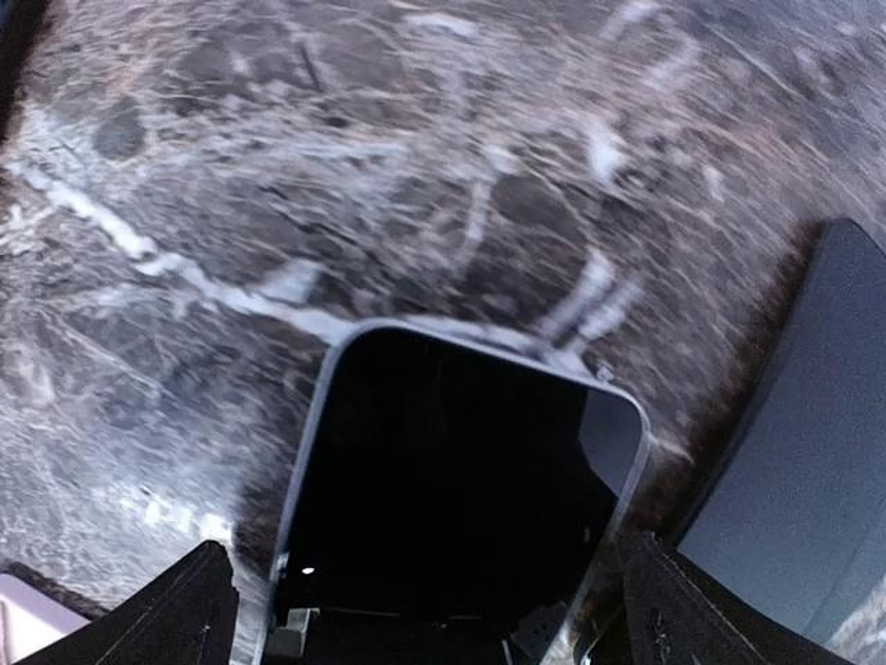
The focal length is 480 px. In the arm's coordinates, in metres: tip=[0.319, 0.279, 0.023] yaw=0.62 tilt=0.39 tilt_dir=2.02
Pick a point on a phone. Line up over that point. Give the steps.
Phone: at (465, 474)
Going straight down, the gripper lands at: (429, 557)
Offset right in the picture ≈ 0.007 m
Offset up in the picture ≈ 0.021 m
Picture right, in the arm's axes = (cos(yaw), sin(yaw)) = (cos(0.62), sin(0.62)) = (0.814, 0.581)
Picture up, in the arm's axes = (-sin(yaw), cos(yaw)) = (-0.581, 0.814)
Move = offset right × picture right + offset up × picture up = 0.007 × (0.814, 0.581) + 0.021 × (-0.581, 0.814) = (-0.007, 0.021) m
Target = tip + move = (0.319, 0.279) + (-0.007, 0.021) = (0.312, 0.300) m
Length of the move = √((-0.007)² + 0.021²) = 0.022 m
Lined up already (within 0.02 m)? 0.022 ≥ 0.02, so no
